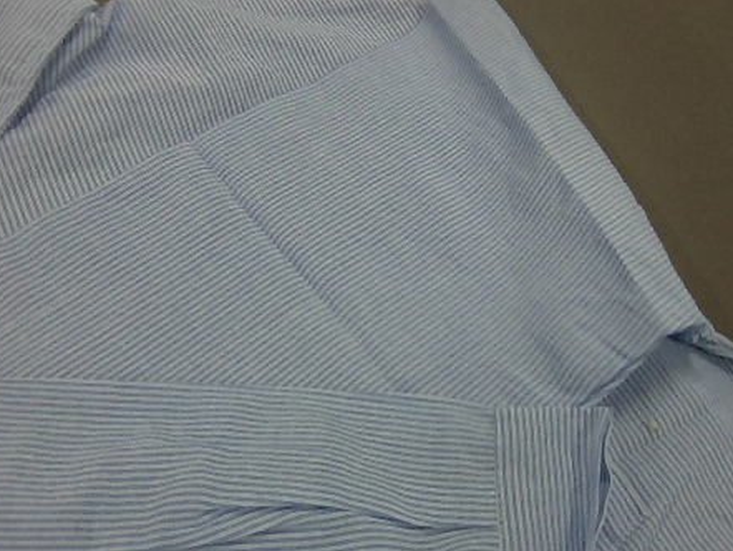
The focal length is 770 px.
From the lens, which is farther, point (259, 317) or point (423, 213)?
point (423, 213)

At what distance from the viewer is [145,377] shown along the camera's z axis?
277mm

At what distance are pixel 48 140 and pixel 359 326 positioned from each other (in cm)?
14.8

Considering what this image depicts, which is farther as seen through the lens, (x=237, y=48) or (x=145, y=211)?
(x=237, y=48)

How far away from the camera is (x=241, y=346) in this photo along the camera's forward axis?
0.941ft

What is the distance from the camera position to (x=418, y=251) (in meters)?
0.315

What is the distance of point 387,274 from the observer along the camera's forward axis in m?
0.308

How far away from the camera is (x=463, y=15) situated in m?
0.387

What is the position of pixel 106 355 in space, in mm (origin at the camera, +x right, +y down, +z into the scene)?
(-92, 29, 281)

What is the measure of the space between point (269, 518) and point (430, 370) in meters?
0.080

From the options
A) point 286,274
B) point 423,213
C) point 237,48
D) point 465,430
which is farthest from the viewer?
point 237,48

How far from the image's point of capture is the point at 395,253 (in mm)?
314

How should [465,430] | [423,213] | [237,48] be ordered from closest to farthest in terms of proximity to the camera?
[465,430] < [423,213] < [237,48]

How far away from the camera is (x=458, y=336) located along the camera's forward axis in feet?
0.974

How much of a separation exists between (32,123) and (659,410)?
0.276 m

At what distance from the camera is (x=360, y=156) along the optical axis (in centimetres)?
33.8

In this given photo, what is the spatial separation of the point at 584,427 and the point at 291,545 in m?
0.116

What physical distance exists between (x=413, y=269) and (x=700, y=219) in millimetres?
137

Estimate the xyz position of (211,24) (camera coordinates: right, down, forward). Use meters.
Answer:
(-0.070, -0.114, 0.367)

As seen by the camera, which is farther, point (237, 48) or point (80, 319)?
point (237, 48)

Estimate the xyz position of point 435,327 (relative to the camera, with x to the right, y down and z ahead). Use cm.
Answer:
(2.7, 2.0, 29.8)

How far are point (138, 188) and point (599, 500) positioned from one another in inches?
8.43

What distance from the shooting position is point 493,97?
36.2 centimetres
